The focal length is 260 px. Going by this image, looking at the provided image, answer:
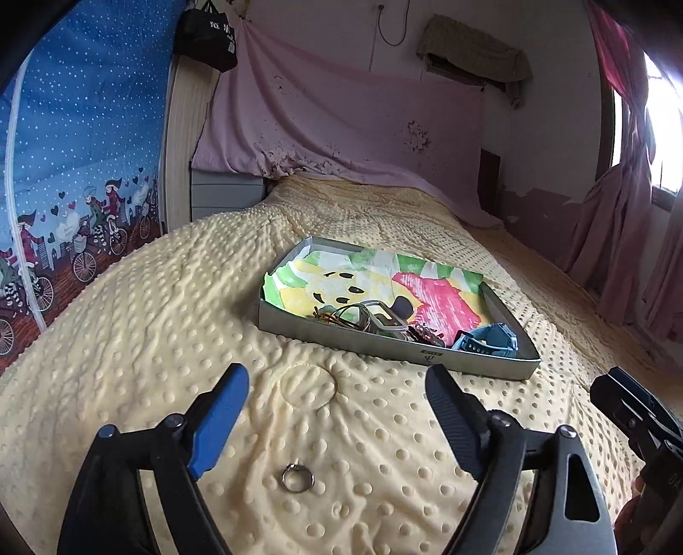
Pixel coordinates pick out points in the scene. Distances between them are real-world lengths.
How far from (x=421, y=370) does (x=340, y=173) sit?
3.902ft

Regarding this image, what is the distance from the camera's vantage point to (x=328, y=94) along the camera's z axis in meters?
1.255

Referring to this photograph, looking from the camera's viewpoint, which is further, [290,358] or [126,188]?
[126,188]

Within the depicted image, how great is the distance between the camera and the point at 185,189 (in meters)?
1.151

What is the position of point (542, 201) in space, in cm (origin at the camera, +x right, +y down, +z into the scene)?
(118.9, -55.4, 110.0)

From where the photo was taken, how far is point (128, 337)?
0.201m

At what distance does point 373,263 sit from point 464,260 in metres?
0.308

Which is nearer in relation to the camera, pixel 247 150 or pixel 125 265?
pixel 125 265

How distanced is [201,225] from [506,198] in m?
1.849

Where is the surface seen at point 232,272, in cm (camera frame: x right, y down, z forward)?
(-15.2, -3.6, 35.7)

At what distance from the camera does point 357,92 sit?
126.8cm

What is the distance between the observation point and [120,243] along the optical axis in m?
0.664

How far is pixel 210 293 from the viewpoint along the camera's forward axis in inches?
11.69

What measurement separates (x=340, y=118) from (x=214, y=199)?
2.895 ft

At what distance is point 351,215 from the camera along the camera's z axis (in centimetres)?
83.3

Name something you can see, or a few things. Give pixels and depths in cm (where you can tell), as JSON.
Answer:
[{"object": "blue watch", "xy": [490, 340], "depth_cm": 30.0}, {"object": "silver ring", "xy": [297, 477]}, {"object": "thin bangle", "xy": [310, 388]}, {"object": "bedspread", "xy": [170, 341], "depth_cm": 21.6}, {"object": "pink sheet", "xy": [341, 120], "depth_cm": 132.8}, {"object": "blue patterned wardrobe cover", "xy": [77, 170]}]

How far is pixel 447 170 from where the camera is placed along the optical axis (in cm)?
145.5

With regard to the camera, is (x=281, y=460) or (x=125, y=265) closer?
(x=281, y=460)
